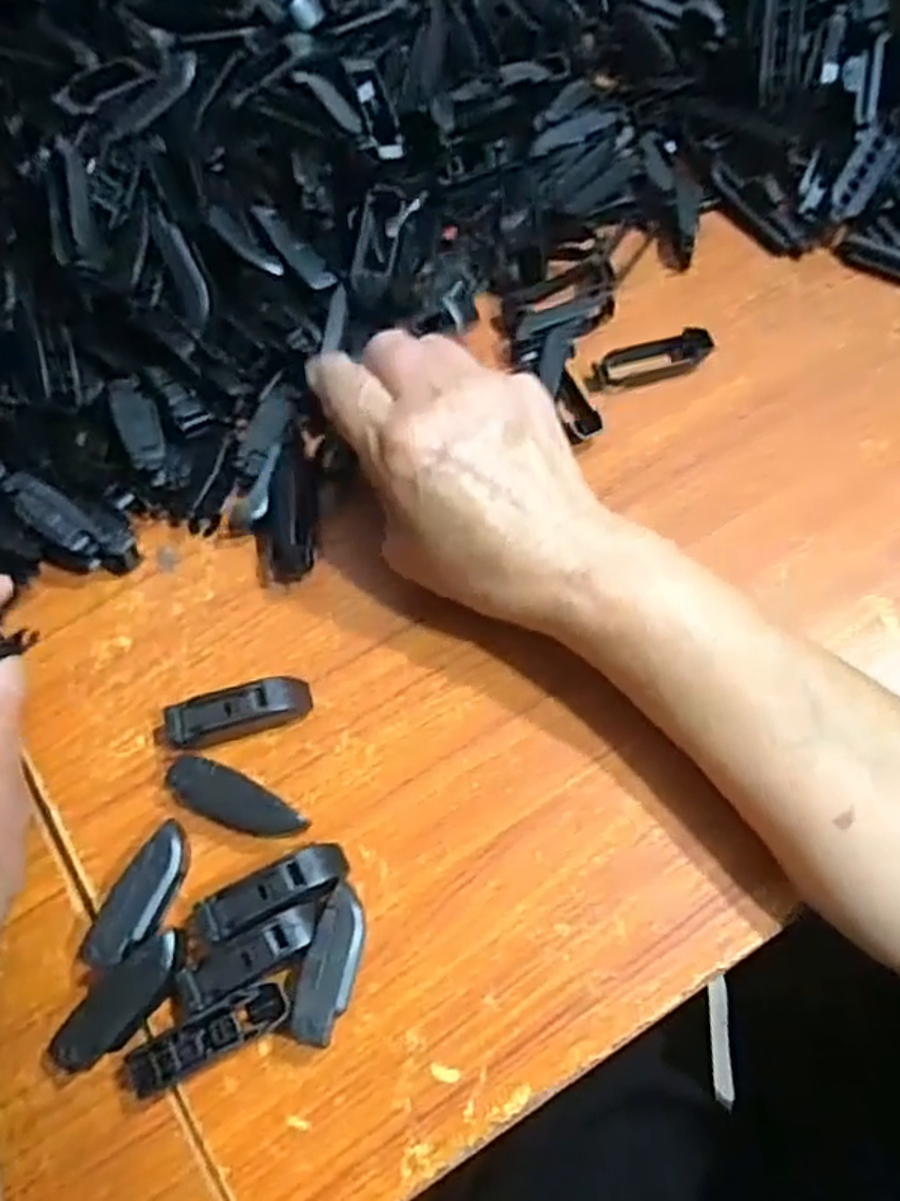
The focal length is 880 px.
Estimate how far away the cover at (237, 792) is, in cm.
33.6
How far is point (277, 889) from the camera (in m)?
0.32
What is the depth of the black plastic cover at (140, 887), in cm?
32.4
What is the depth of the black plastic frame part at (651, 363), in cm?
41.5
